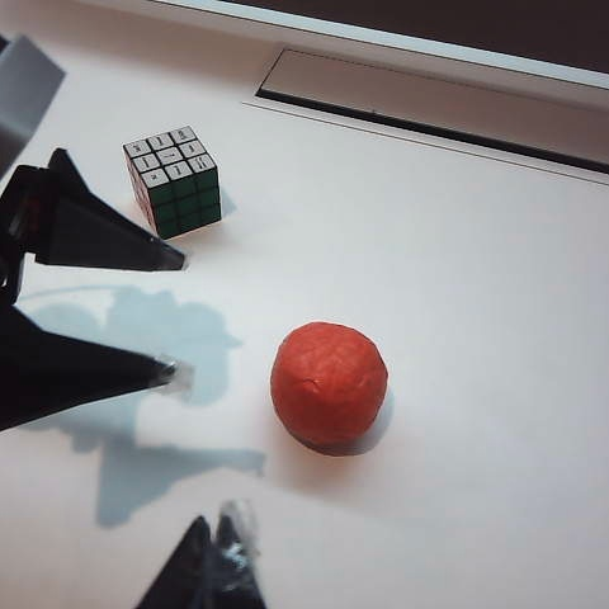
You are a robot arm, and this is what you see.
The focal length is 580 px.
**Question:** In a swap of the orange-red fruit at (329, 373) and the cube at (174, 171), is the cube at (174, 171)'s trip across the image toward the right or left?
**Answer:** Right

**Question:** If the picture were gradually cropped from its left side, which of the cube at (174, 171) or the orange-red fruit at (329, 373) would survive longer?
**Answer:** The orange-red fruit

